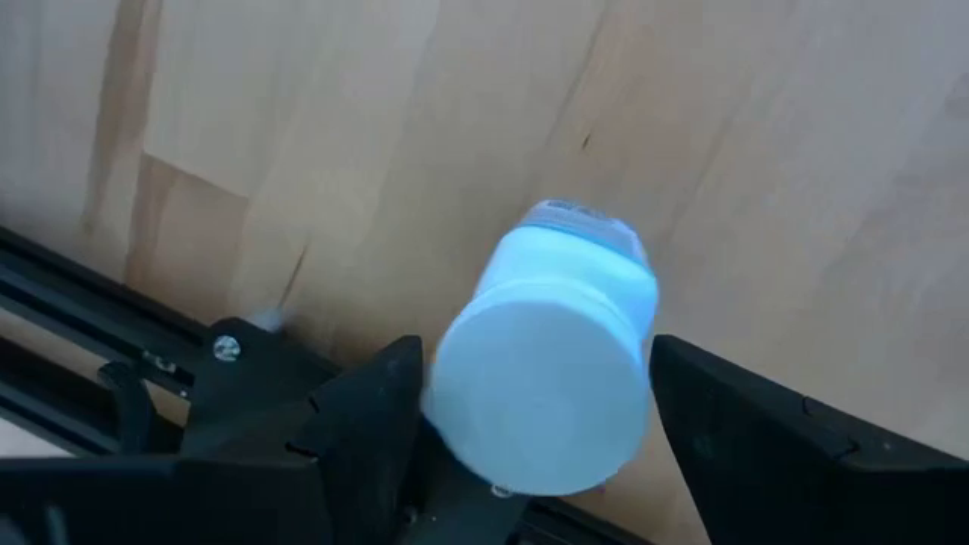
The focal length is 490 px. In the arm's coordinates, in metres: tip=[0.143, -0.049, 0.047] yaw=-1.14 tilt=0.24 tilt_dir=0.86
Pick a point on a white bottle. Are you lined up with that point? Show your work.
White bottle: at (536, 400)
Spot straight below the gripper: (533, 362)
Gap right in the image ≈ 0.001 m
Gap up in the image ≈ 0.000 m
Image right, in the arm's axes = (cos(yaw), sin(yaw)) = (cos(-1.14), sin(-1.14)) = (0.418, -0.909)
Image up, in the arm's axes = (-sin(yaw), cos(yaw)) = (0.909, 0.418)
Move = gap right × image right + gap up × image up = 0.001 × (0.418, -0.909) + 0.000 × (0.909, 0.418) = (0.000, -0.001) m
Target = tip + move = (0.143, -0.049) + (0.000, -0.001) = (0.143, -0.050) m
Distance to move = √(0.000² + (-0.001)²) = 0.001 m
Lined up (within 0.02 m)? 0.001 < 0.02, so yes
